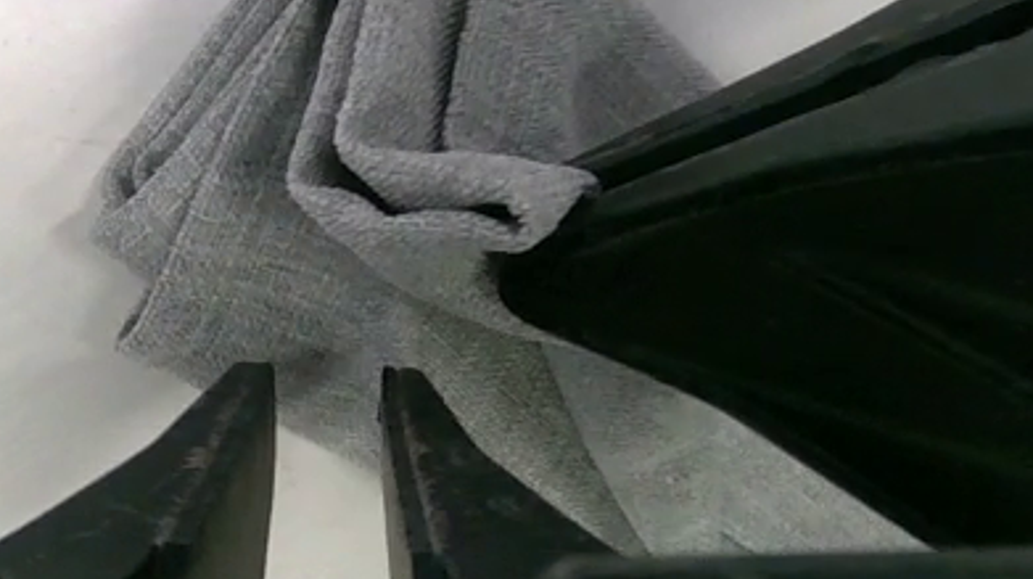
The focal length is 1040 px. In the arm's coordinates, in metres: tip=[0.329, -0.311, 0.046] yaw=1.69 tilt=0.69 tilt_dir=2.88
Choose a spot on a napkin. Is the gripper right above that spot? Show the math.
Napkin: pixel (336, 152)
Spot straight below the gripper: (294, 341)
Error right in the image ~ 0.000 m
Error up in the image ~ 0.034 m
Image right, in the arm's axes = (cos(yaw), sin(yaw)) = (cos(1.69), sin(1.69)) = (-0.119, 0.993)
Image up, in the arm's axes = (-sin(yaw), cos(yaw)) = (-0.993, -0.119)
Move = error right * image right + error up * image up = 0.000 * (-0.119, 0.993) + 0.034 * (-0.993, -0.119) = (-0.034, -0.004) m
Target = tip + move = (0.329, -0.311) + (-0.034, -0.004) = (0.295, -0.315) m
Distance to move = sqrt((-0.034)**2 + (-0.004)**2) = 0.034 m
Lined up (within 0.02 m)? 0.034 >= 0.02, so no
